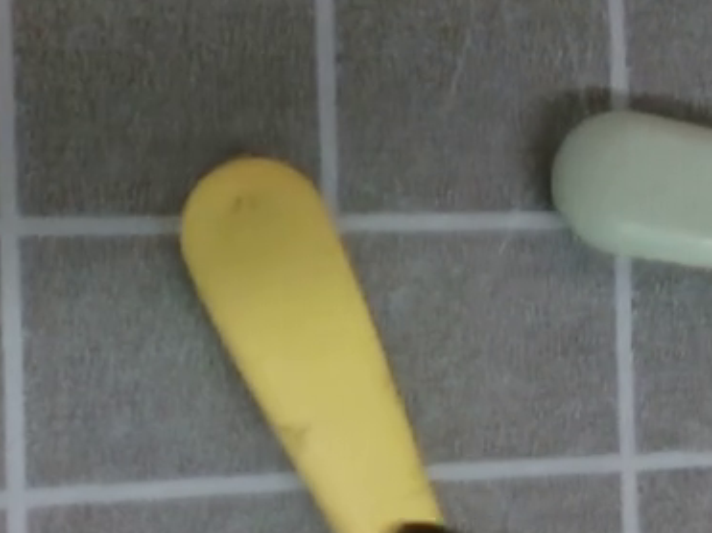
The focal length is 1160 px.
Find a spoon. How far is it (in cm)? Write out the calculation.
Position in the image: (701, 198)
Opposite edges: (687, 264), (706, 128)
Apparent size = sqrt((706 - 687)^2 + (264 - 128)^2) = 137 px
Real size: about 2.4 cm
Depth = focal length * real size / apparent size = 1160 * 2.4 / 137 = 20.3 cm
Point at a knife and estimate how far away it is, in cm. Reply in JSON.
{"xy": [281, 303], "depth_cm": 17.6}
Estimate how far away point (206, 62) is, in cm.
18.8
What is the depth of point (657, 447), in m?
0.202
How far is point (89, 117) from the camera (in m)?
0.183
